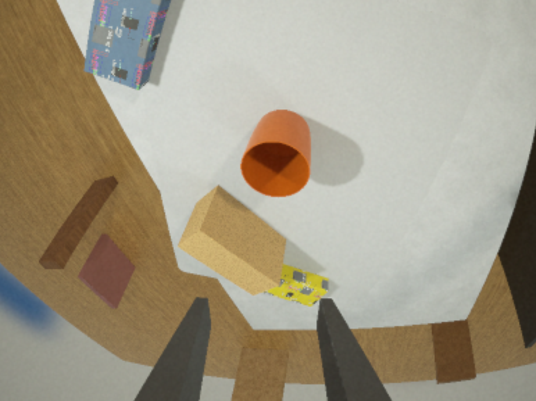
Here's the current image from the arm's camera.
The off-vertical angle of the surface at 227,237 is 1°.
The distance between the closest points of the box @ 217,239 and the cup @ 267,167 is 9.7 cm.
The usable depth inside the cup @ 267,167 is 7.9 cm.
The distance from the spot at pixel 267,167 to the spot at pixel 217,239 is 11.7 cm.
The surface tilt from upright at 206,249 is 90°.
